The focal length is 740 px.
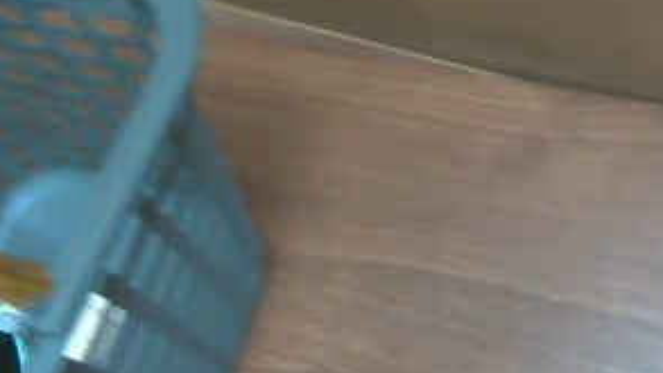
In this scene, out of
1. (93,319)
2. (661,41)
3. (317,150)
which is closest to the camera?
(93,319)

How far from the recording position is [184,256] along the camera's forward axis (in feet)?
1.24

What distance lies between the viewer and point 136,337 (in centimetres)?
34.2

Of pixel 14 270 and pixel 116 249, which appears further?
pixel 14 270

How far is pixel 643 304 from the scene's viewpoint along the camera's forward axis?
0.49 m

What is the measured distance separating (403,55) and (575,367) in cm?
28.2

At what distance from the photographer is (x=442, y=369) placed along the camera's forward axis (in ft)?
1.65

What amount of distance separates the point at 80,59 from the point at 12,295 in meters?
0.19

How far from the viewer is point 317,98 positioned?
2.015 feet

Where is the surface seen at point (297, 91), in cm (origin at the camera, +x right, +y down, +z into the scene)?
(-2.8, -8.1, 62.2)

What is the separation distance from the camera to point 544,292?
19.95 inches

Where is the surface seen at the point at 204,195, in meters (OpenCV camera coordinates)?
(-0.066, 0.004, 0.392)

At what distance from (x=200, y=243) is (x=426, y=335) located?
0.632 feet

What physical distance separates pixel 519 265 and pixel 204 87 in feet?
1.01

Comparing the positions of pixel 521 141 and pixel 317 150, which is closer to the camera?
pixel 521 141

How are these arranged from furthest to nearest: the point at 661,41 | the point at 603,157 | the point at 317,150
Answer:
1. the point at 317,150
2. the point at 603,157
3. the point at 661,41

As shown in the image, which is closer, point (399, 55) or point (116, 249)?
point (116, 249)

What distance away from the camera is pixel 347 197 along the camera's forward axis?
1.872 ft

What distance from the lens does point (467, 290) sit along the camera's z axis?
52.0 cm

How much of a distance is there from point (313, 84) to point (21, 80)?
0.24 meters

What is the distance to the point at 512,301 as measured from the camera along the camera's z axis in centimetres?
51.0

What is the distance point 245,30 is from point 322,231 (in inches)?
8.46

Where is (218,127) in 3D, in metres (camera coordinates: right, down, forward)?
(-0.095, -0.051, 0.624)
